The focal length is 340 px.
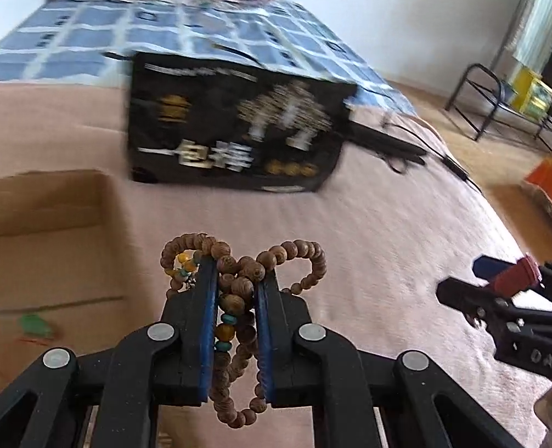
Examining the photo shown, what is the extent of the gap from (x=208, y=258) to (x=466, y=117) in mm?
2131

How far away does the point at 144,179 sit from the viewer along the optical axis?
343 mm

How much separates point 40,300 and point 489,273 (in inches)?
13.81

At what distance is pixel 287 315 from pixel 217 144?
0.269 meters

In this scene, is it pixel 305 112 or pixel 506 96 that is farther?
pixel 506 96

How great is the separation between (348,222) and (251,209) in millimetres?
119

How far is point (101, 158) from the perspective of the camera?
34.5 cm

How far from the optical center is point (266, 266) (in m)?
0.118

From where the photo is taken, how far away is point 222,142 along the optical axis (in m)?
0.332

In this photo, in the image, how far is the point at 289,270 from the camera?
0.323m

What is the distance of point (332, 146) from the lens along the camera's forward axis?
0.366 m

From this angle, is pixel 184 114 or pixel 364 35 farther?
pixel 364 35

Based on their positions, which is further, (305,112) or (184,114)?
(305,112)

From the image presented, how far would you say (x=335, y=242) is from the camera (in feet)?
1.220

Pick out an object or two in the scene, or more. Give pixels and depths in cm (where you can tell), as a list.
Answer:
- wooden bead necklace [241, 268]
- cardboard box [24, 230]: 24.3 cm

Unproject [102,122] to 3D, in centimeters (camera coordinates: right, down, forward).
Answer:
(-22.5, -12.9, 38.5)

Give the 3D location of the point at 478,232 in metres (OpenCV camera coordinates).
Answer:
(0.325, 0.023, 0.471)

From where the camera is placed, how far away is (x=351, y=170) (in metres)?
0.478
